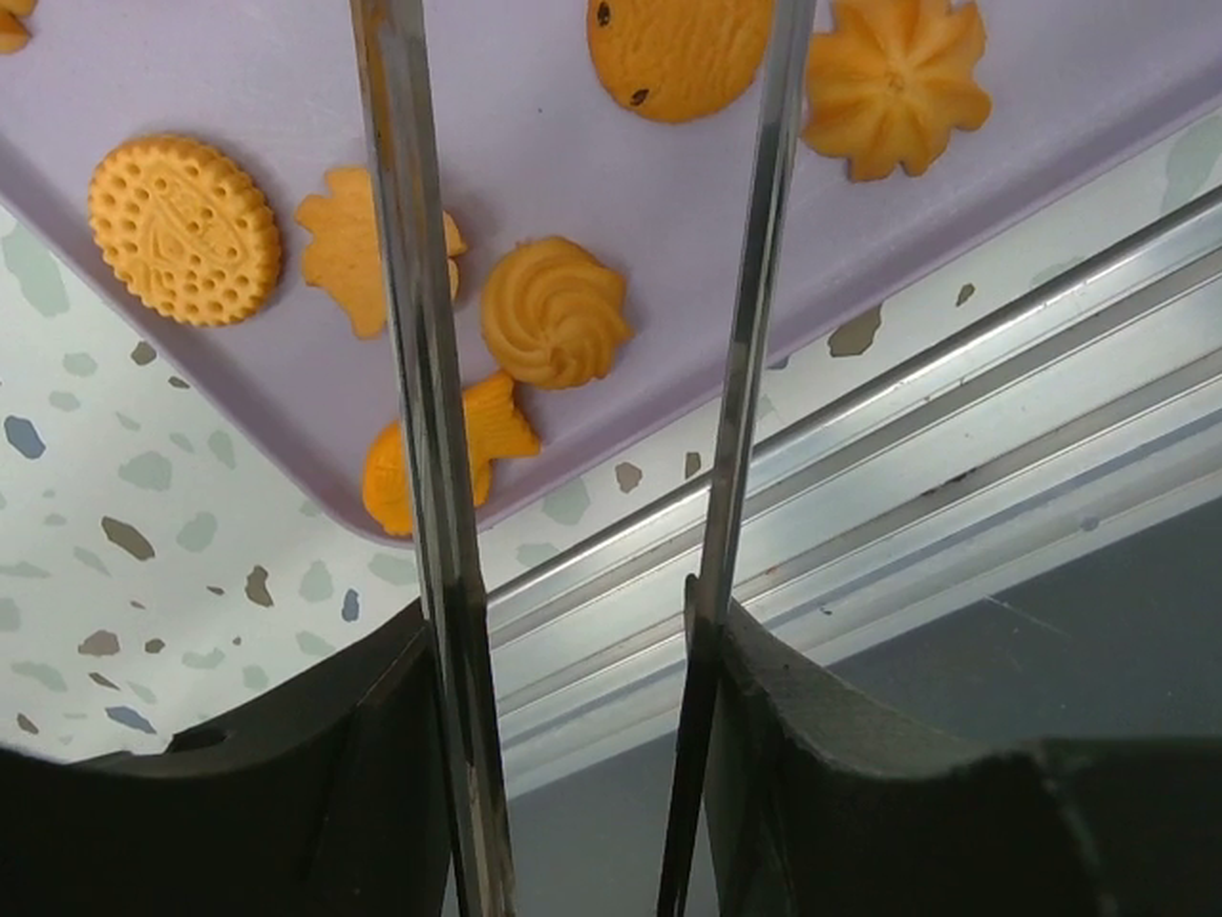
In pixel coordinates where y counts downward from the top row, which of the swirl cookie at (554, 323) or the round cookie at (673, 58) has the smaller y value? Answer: the round cookie
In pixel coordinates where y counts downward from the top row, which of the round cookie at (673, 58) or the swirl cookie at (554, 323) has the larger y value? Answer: the swirl cookie
